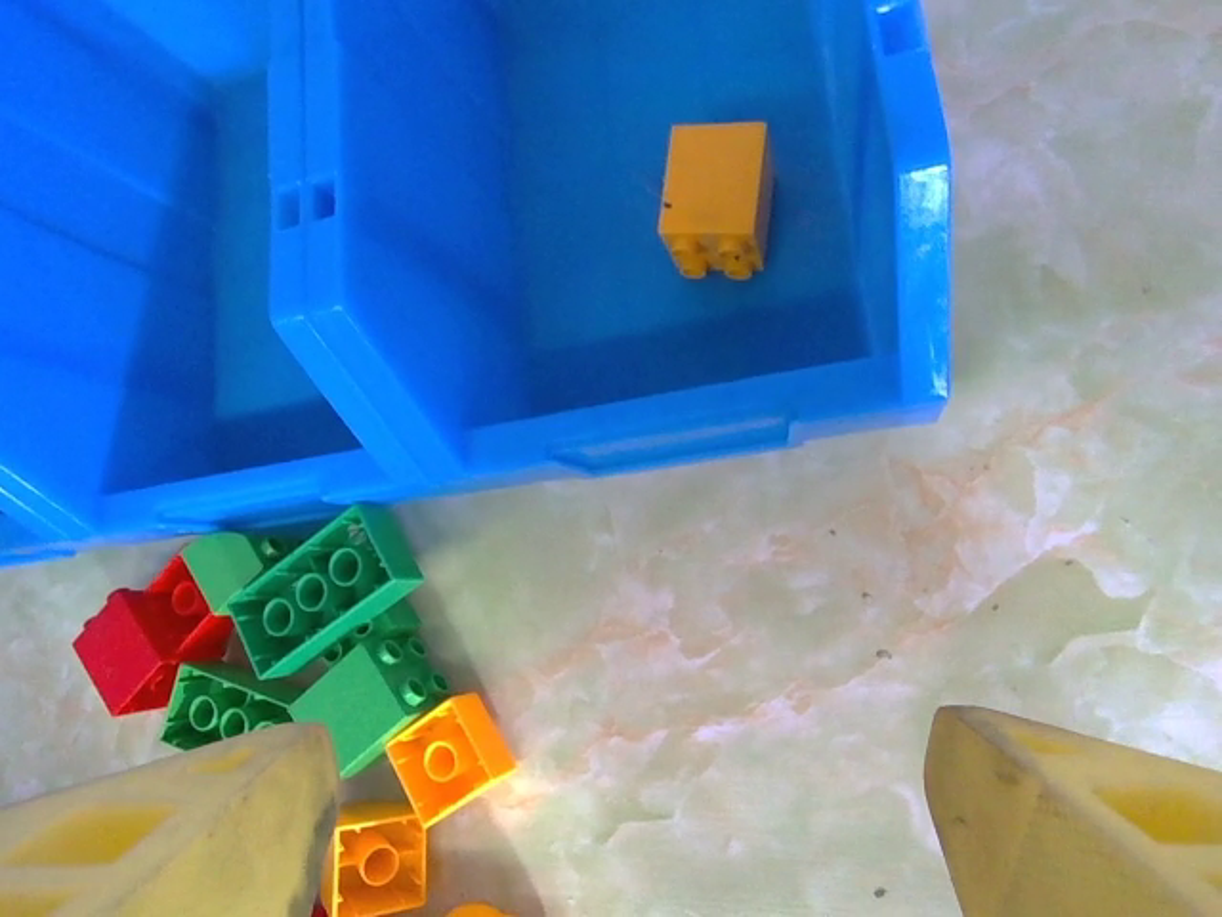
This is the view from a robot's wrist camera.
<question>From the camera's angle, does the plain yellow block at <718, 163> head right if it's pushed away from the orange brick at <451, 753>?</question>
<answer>yes</answer>
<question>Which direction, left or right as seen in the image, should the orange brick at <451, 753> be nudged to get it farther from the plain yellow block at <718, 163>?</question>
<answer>left</answer>
